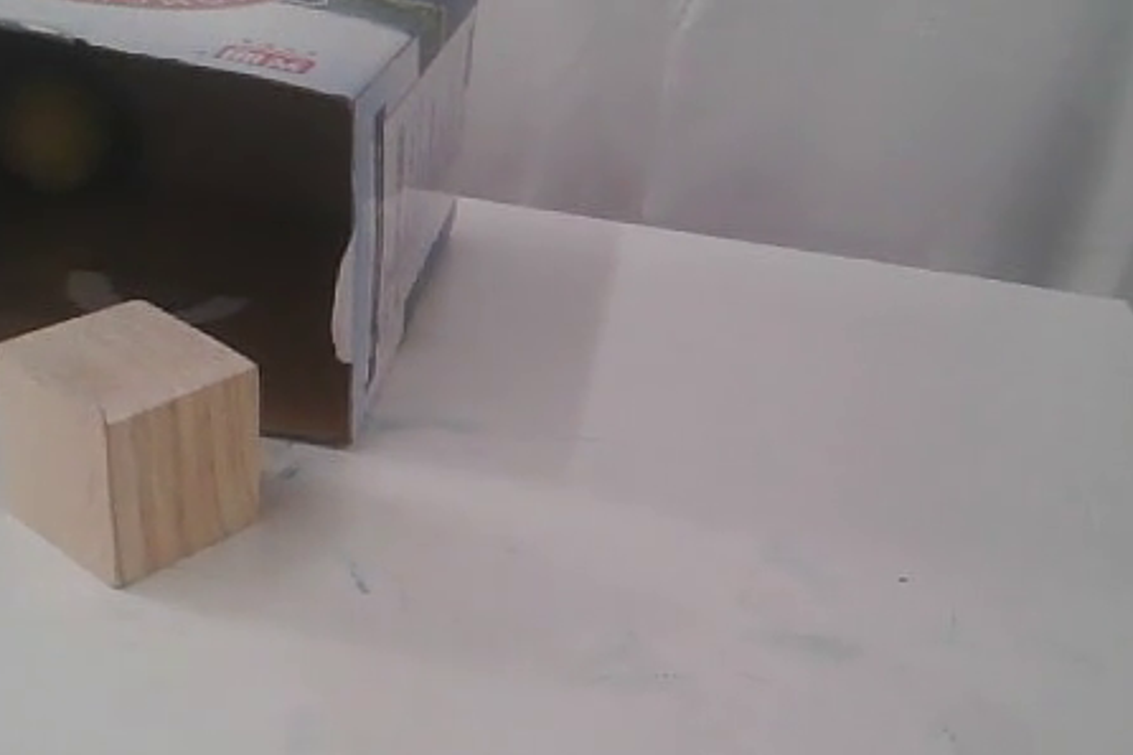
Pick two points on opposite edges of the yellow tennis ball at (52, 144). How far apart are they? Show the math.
True size ≈ 5.4 cm
Endpoints: (52, 80), (52, 191)
Apparent size = 191 - 80 = 111 px
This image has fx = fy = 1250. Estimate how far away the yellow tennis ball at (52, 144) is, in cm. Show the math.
Distance = focal length · true size / apparent size = 1250 · 5.4 / 111 = 60.8 cm
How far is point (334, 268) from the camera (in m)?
0.598
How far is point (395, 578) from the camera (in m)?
0.413
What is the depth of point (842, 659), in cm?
39.9
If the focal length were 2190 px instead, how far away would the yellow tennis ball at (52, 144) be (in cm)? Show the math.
Distance = focal length · true size / apparent size = 2190 · 5.4 / 111 = 106.5 cm
